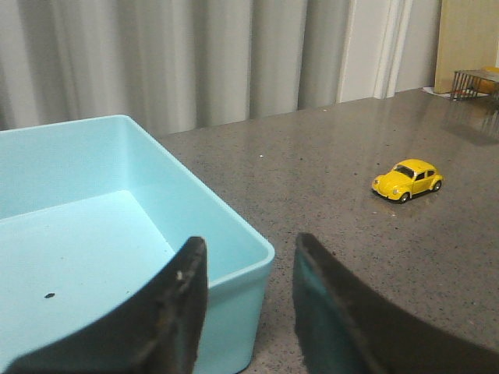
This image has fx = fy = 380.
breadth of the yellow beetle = 5.0 cm
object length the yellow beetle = 9.0 cm
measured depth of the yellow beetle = 51.5 cm
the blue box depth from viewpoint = 45.5 cm
